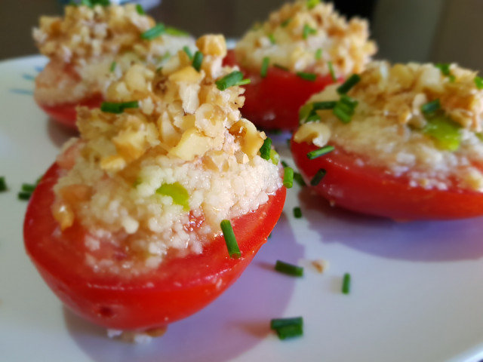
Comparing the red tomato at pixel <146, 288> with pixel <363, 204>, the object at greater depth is pixel <363, 204>.
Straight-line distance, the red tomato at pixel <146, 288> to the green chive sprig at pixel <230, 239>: 0.019 m.
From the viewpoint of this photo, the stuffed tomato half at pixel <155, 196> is 0.139 m away.
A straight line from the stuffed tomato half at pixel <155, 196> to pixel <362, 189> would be 0.058 m long.
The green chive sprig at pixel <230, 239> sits 0.139 m from the camera.
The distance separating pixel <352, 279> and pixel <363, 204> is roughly 0.022 m.
